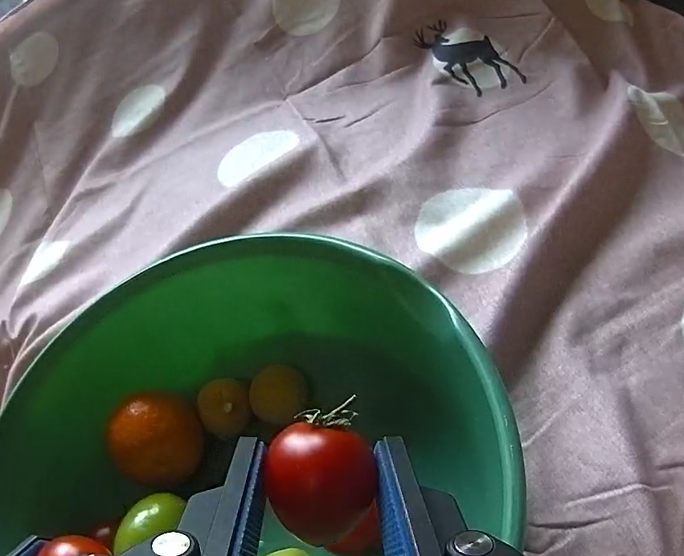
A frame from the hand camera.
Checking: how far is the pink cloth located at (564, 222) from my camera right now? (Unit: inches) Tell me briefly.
The pink cloth located at (564, 222) sits 9.3 inches from the camera.
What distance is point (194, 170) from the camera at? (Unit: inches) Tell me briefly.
The camera sees point (194, 170) at a depth of 15.1 inches.
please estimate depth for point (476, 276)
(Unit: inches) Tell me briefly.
The range from the camera to point (476, 276) is 9.5 inches.
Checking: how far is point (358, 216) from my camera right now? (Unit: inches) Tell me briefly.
The estimated depth of point (358, 216) from the camera is 11.4 inches.
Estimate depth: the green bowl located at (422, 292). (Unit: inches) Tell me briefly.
The range from the camera to the green bowl located at (422, 292) is 5.8 inches.
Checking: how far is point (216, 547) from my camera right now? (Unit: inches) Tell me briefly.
The estimated depth of point (216, 547) from the camera is 2.8 inches.
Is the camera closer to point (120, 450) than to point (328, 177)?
yes
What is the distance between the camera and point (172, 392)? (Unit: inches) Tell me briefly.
The camera is separated from point (172, 392) by 8.5 inches.
